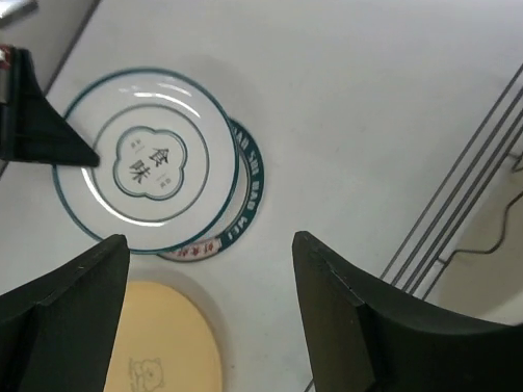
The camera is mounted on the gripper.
If I jog the gripper right, will it be heading away from the yellow plate at (163, 388)? Return a boolean. Answer: True
Moving the yellow plate at (163, 388) toward the white plate at (158, 189): up or down, as seen in the picture? Answer: up
If the gripper moves 40 centimetres forward, will its fingertips undershoot the white plate at (158, 189)? Return a boolean. Answer: False
On which side of the white plate at (158, 189) does the gripper appear in the picture, right or left? Answer: right
